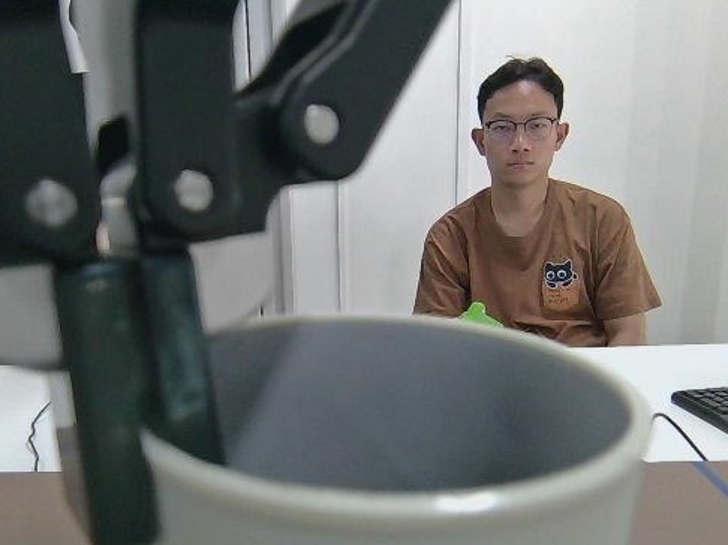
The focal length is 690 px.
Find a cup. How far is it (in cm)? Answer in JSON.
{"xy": [415, 517], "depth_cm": 7.8}
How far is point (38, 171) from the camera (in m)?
0.088
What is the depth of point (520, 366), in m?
0.142
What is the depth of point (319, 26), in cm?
11.7
